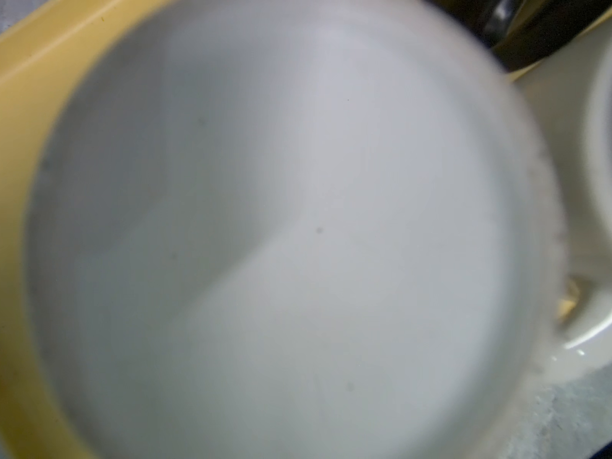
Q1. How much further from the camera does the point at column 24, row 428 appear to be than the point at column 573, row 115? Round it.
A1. 4 cm

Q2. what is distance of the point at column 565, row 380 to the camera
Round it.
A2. 15 cm

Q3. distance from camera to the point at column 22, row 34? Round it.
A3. 11 cm

